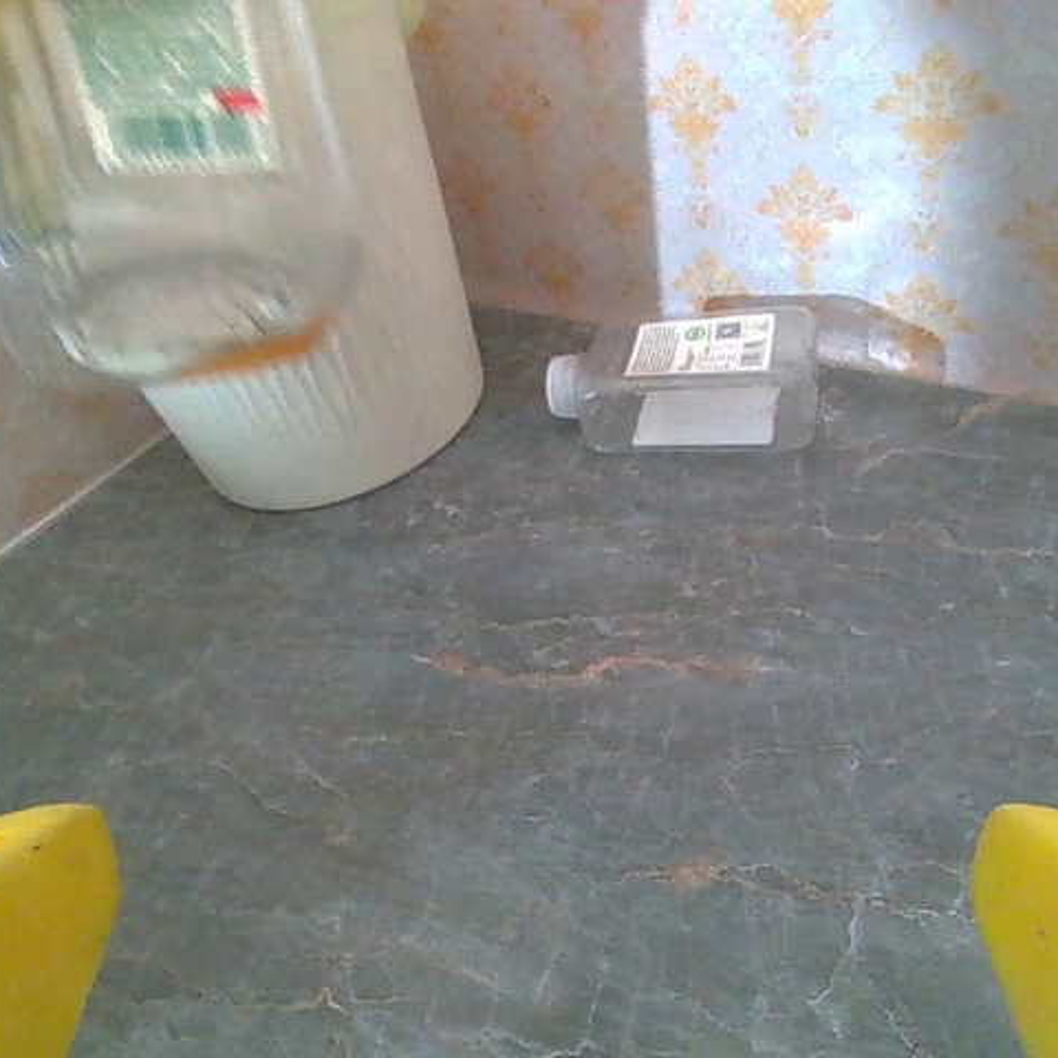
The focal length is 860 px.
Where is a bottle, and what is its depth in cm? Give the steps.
Location: (726, 380)
Edge pixels: (547, 379), (814, 379)
Size in the image = 814 - 547 = 267 px
Real size: about 16.3 cm
Distance from the camera = focal length * real size / size in the image = 860 * 16.3 / 267 = 52.5 cm
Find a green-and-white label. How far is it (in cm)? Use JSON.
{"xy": [164, 67], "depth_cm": 18.5}
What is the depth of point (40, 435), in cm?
70.7
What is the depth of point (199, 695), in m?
0.47
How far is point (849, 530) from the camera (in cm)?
45.1
